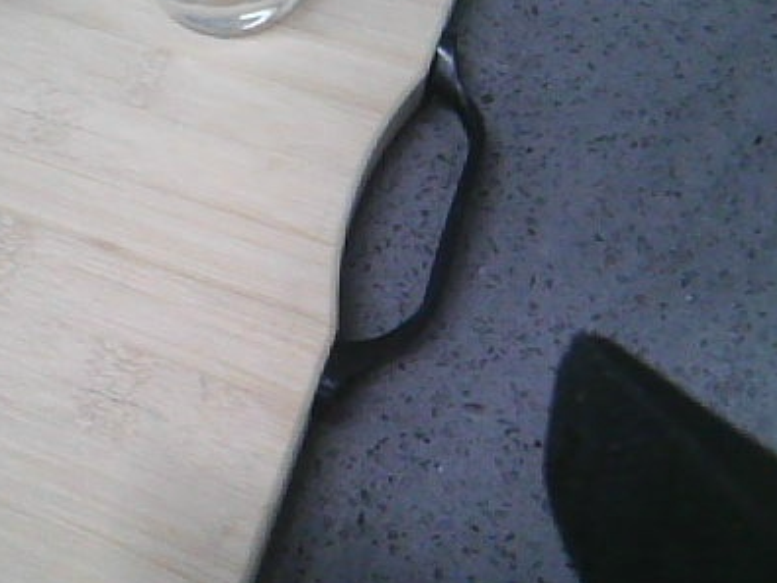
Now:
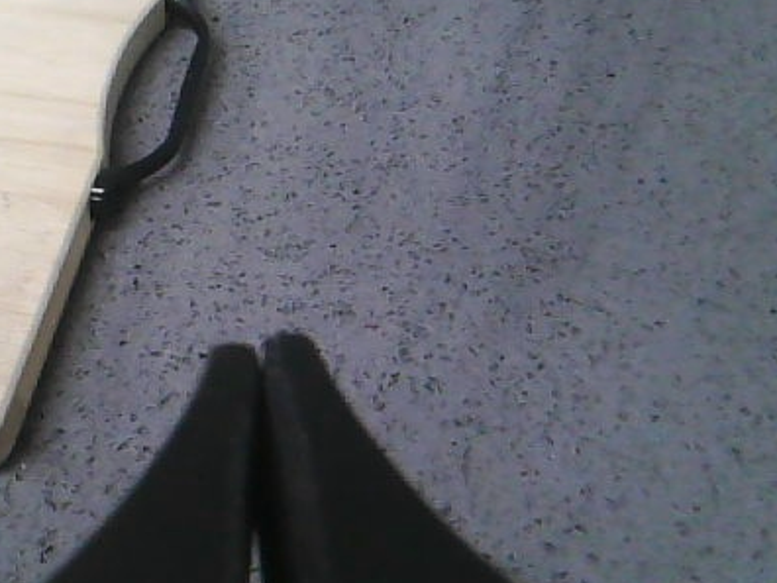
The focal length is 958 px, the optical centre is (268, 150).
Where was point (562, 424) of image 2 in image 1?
out of view
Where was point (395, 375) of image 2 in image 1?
out of view
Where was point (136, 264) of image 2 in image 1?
[363, 489]
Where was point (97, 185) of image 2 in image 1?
[324, 377]
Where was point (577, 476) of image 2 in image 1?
out of view
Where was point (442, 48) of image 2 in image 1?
out of view
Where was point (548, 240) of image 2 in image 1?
out of view
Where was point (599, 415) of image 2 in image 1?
out of view
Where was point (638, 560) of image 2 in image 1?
out of view
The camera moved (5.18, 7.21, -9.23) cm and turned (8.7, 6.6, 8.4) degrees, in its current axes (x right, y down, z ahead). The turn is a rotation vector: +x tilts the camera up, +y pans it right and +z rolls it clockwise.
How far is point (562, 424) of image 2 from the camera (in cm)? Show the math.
Same point in image 1: out of view, so can't triangulate
Depth: about 26.5 cm
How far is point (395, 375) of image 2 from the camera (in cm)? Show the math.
Same point in image 1: out of view, so can't triangulate
Depth: about 27.4 cm
